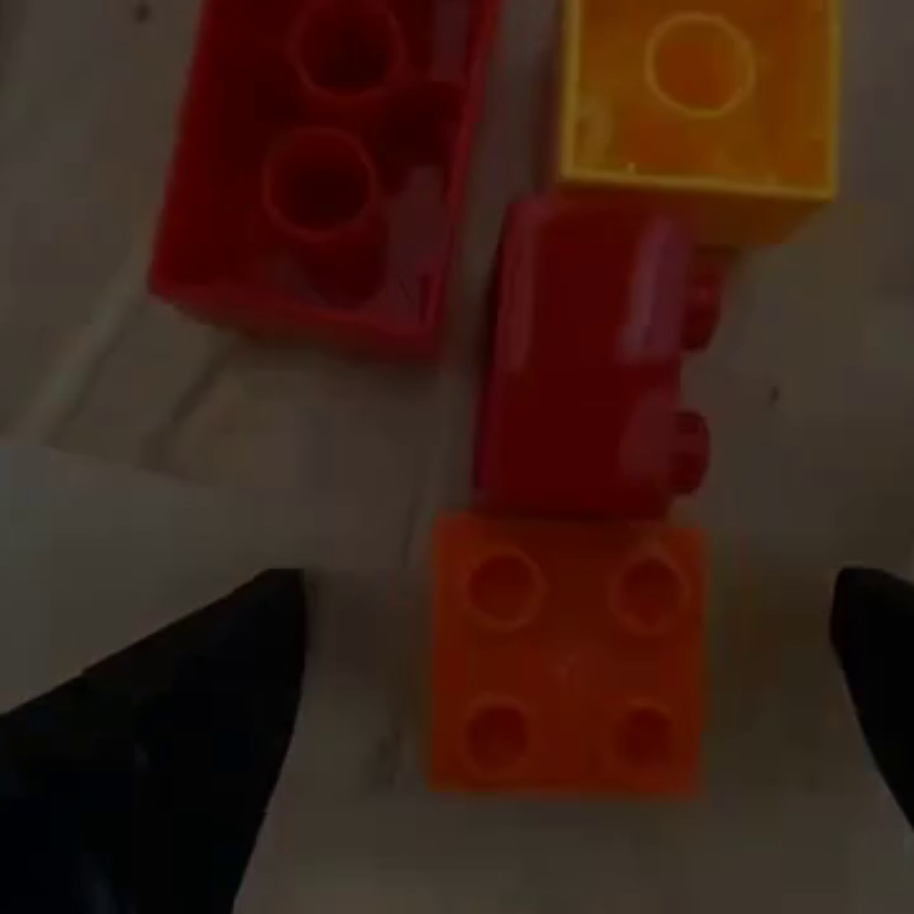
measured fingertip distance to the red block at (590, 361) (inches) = 1.7
